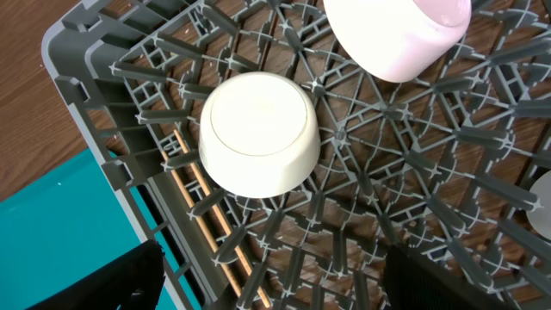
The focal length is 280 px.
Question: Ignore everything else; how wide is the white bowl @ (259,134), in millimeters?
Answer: That'd be about 98 millimetres.

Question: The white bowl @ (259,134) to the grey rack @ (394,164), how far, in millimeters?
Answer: roughly 158 millimetres

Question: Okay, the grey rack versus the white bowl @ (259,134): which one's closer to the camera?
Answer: The white bowl is the nearer one.

